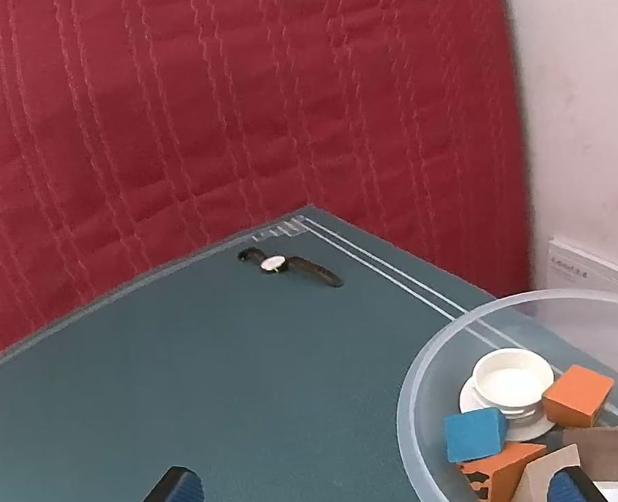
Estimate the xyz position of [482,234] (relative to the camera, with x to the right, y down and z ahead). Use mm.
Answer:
(364, -46, 850)

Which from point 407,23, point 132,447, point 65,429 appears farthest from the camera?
point 407,23

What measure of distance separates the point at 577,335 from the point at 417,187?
528 millimetres

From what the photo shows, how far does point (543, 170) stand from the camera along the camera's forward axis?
833mm

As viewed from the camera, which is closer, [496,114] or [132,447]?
[132,447]

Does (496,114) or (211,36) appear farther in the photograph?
(496,114)

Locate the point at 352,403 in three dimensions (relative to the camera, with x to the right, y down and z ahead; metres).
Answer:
(0.028, 0.102, 0.270)

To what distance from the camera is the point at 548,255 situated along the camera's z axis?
2.884ft

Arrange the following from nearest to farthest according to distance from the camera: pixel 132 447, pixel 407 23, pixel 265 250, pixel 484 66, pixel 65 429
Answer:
1. pixel 132 447
2. pixel 65 429
3. pixel 265 250
4. pixel 407 23
5. pixel 484 66

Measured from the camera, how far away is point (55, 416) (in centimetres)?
34.7

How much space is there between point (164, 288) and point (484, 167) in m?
0.64

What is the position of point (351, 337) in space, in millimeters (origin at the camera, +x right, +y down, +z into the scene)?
(35, 71, 341)

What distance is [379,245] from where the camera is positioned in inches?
19.42

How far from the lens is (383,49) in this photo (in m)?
0.67

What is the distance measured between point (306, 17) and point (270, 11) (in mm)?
58

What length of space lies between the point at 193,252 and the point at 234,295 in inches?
8.22

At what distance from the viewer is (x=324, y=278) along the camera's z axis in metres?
0.43

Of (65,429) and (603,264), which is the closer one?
(65,429)

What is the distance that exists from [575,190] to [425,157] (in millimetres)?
338

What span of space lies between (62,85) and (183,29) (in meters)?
0.19

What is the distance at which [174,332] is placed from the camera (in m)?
0.43

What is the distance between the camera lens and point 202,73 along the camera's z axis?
589 mm

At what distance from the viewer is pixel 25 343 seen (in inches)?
20.85
